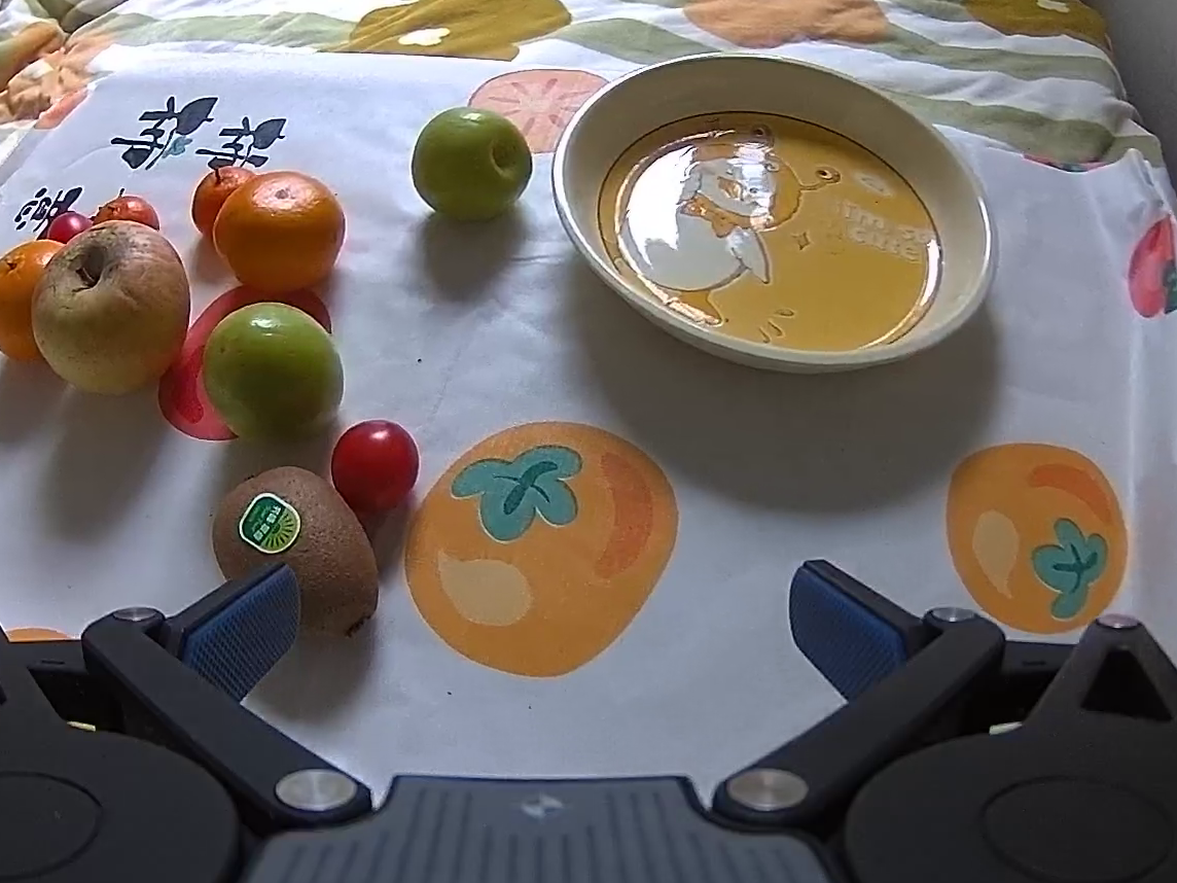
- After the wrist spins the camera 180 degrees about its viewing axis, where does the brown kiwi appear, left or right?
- right
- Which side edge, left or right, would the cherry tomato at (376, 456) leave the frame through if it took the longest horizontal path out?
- right
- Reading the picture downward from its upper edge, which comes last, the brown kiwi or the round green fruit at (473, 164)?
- the brown kiwi
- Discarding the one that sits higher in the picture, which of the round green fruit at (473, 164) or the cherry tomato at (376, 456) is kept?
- the cherry tomato
